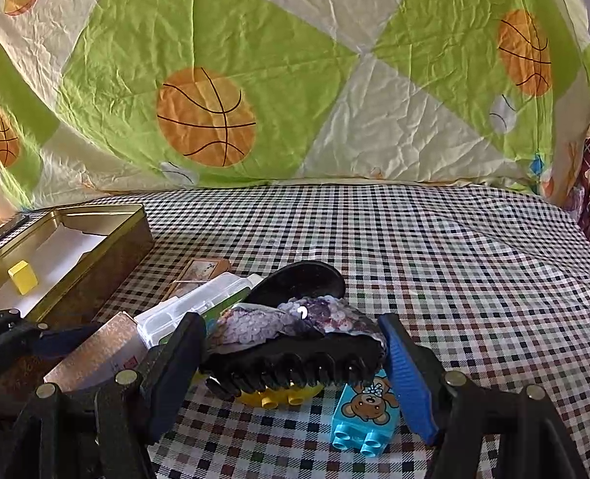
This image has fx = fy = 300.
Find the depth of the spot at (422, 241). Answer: about 32.0 centimetres
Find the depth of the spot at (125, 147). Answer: about 43.4 centimetres
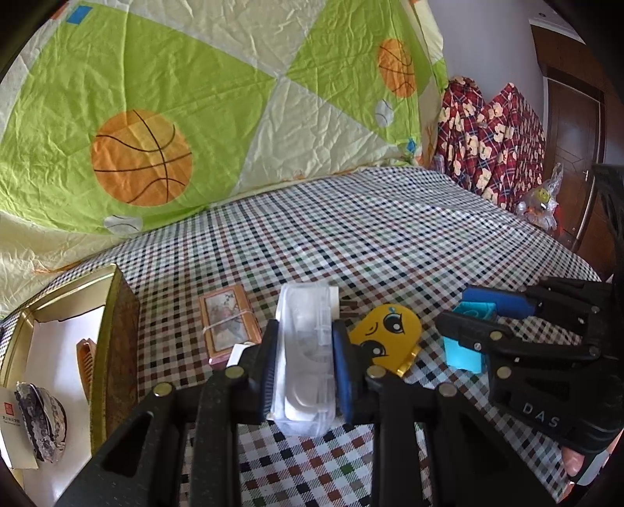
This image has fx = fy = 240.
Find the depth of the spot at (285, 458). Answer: about 10.6 centimetres
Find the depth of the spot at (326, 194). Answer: about 39.2 centimetres
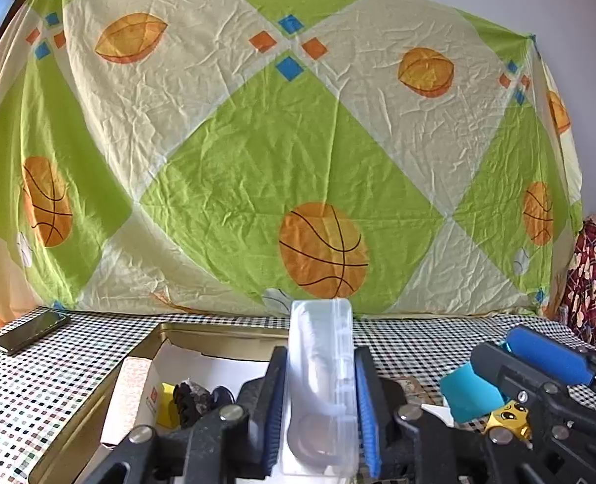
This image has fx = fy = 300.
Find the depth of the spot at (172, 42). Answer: about 40.7 centimetres
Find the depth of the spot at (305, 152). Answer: about 46.9 centimetres
